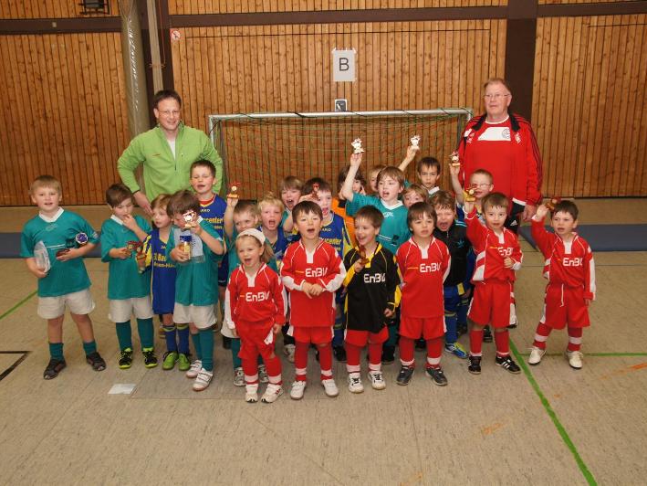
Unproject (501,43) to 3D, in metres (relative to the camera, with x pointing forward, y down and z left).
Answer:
(9.37, -3.26, -2.91)

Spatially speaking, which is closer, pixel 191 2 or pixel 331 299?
pixel 331 299

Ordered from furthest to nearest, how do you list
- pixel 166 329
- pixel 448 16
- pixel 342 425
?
pixel 448 16 > pixel 166 329 > pixel 342 425

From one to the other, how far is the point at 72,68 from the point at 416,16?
5.80 m

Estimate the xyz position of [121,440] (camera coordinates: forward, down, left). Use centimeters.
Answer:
(350, 119, 122)

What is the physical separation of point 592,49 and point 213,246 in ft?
26.6

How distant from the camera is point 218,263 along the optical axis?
14.8 ft

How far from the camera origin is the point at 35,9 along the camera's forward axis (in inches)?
378

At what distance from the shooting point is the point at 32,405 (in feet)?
12.9

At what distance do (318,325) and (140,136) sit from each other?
2274 mm

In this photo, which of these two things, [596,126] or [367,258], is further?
[596,126]

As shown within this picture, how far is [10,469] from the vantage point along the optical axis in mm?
3264

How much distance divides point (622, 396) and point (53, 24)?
32.3 ft

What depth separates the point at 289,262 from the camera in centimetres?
380

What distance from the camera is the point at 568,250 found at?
4.06 meters

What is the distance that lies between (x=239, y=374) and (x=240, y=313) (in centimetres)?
62

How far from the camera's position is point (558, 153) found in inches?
385

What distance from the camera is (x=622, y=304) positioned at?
5344mm

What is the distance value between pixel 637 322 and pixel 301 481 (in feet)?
11.3

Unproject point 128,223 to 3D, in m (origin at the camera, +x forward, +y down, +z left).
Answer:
(4.22, -0.14, 1.42)

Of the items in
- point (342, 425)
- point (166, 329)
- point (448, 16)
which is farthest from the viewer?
point (448, 16)

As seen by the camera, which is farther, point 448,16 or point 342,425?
point 448,16

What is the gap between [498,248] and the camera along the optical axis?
13.3 ft
